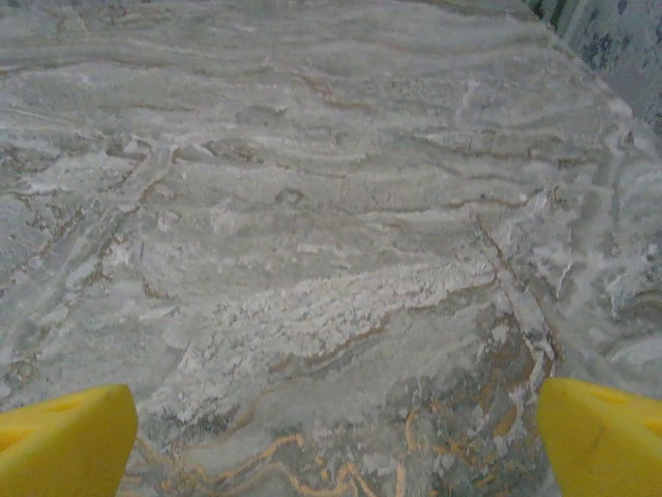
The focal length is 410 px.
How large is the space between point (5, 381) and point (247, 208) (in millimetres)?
121

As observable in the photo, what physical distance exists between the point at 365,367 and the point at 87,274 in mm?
131

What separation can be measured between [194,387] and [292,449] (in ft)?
0.142

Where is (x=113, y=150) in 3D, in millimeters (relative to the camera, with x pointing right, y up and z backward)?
(-128, 58, -235)

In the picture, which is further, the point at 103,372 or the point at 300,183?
the point at 300,183

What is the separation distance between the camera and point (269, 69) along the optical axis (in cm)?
29.4

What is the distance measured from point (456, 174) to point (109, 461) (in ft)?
0.668

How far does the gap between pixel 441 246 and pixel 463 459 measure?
0.093m

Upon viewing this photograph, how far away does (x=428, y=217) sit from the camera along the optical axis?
0.205 metres

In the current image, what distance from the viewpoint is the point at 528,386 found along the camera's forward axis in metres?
0.152

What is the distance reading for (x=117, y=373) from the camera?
0.153 metres

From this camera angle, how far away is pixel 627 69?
0.347 metres

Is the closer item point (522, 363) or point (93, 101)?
point (522, 363)

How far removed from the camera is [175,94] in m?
0.272

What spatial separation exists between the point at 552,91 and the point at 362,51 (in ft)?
0.467

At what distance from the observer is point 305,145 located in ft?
0.788

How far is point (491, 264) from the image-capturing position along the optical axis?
18.8 cm

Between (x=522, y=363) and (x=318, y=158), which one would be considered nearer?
(x=522, y=363)

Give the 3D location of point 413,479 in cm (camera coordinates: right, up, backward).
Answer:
(2.7, -7.6, -13.3)

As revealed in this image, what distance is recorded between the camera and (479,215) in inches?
8.14

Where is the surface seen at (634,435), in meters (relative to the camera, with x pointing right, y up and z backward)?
(0.049, -0.030, -0.065)
